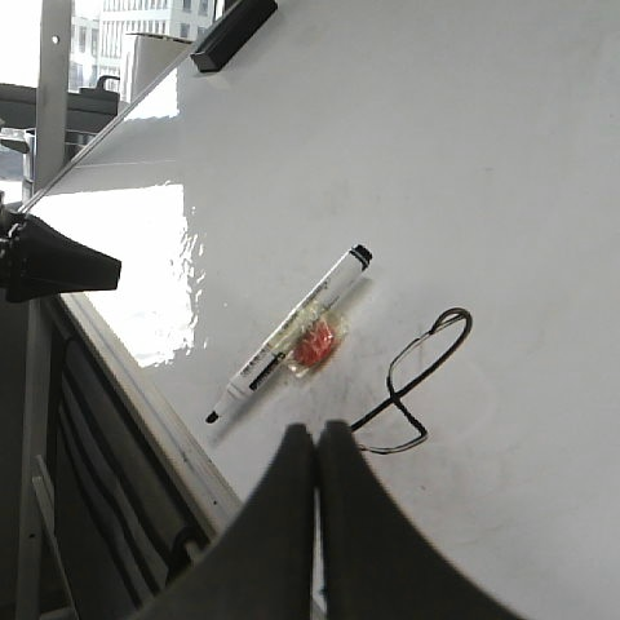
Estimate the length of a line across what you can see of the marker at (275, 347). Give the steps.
Real size ≈ 13.9 cm
Edges: (208, 422), (366, 248)
Apparent size = √((366 - 208)² + (422 - 248)²) = 235 px
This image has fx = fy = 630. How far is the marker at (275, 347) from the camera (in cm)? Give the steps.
Distance = focal length × real size / apparent size = 630 × 13.9 / 235 = 37.3 cm
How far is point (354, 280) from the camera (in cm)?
38.5
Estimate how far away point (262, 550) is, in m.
0.07
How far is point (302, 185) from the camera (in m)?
0.52
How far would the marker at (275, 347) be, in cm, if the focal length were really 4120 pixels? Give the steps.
Distance = focal length × real size / apparent size = 4120 × 13.9 / 235 = 243.7 cm
